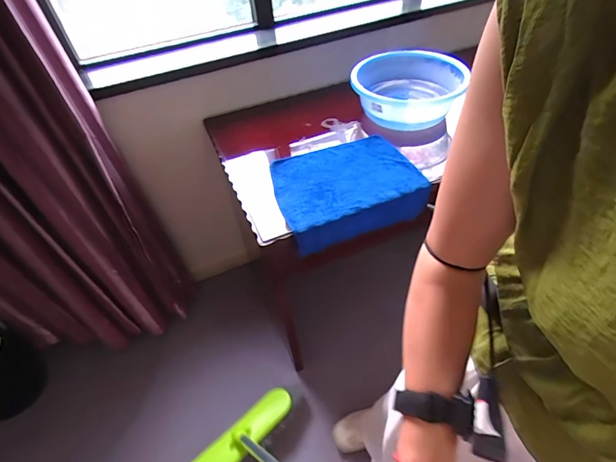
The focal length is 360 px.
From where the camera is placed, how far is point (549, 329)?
0.26m

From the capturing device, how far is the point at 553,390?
327 mm

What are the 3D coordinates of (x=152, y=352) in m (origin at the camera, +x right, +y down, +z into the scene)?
(-0.629, 0.489, 1.454)

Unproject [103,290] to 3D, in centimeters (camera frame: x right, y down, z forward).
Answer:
(-68.6, 20.0, 121.0)

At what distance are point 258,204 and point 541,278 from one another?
58.09 inches

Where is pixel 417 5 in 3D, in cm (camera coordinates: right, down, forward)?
(39.1, -80.8, 128.8)

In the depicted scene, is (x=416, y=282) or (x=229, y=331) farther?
(x=229, y=331)

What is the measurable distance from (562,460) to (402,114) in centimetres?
87.3

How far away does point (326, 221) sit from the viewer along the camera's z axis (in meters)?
0.81

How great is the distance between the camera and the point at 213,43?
121.1cm

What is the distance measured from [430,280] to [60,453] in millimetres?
1576

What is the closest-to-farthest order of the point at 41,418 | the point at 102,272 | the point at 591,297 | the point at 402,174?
the point at 591,297
the point at 402,174
the point at 102,272
the point at 41,418

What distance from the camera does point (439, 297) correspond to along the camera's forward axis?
371mm

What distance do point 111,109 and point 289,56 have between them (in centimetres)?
55.6

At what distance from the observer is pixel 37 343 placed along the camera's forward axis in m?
1.37

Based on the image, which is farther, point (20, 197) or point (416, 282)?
point (20, 197)

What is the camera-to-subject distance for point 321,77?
4.139ft

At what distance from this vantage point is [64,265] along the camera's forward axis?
1.10m

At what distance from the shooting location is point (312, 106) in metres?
1.28

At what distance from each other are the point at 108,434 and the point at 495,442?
5.001ft

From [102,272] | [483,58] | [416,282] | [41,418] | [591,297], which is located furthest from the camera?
[41,418]

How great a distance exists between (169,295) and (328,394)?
70.3 centimetres

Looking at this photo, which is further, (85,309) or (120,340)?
(120,340)
